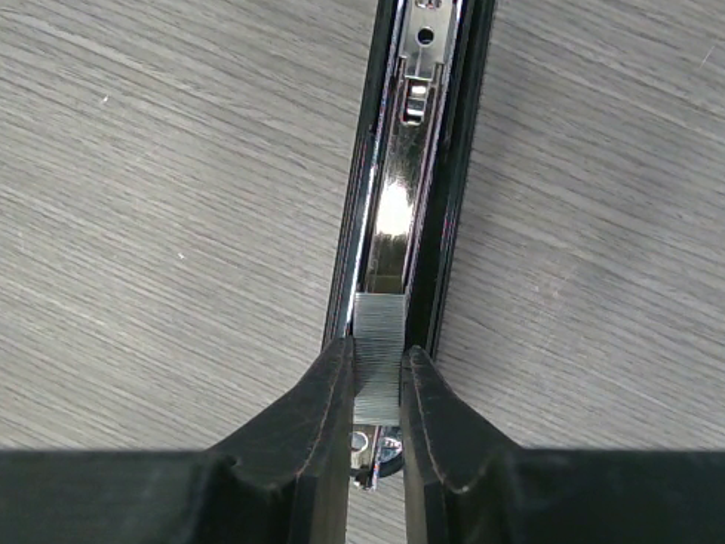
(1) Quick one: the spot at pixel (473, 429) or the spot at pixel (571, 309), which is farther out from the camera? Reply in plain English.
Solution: Looks like the spot at pixel (571, 309).
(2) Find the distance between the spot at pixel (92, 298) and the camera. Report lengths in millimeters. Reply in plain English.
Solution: 196 millimetres, roughly.
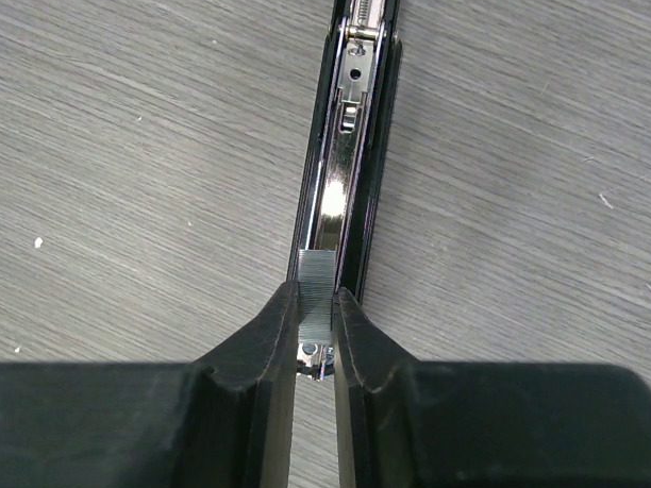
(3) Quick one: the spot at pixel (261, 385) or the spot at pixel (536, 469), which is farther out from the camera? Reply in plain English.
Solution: Looks like the spot at pixel (261, 385).
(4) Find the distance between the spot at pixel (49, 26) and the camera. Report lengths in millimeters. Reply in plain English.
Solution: 188 millimetres, roughly.
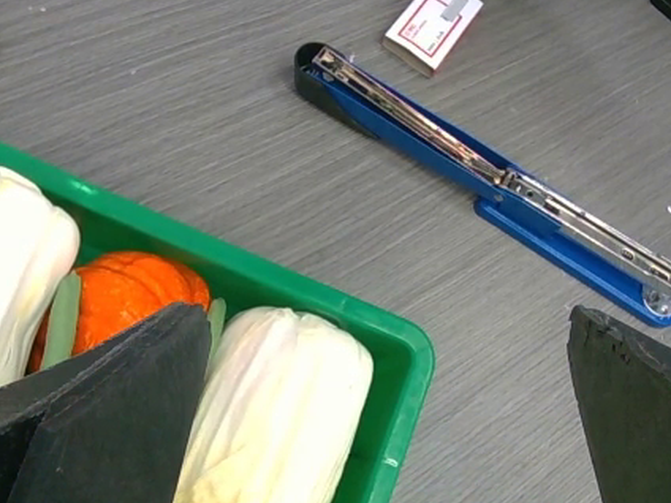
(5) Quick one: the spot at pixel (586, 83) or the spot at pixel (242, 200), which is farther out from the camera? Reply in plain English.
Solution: Looks like the spot at pixel (586, 83).
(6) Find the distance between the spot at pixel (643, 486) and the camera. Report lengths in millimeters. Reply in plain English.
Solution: 101 millimetres, roughly.
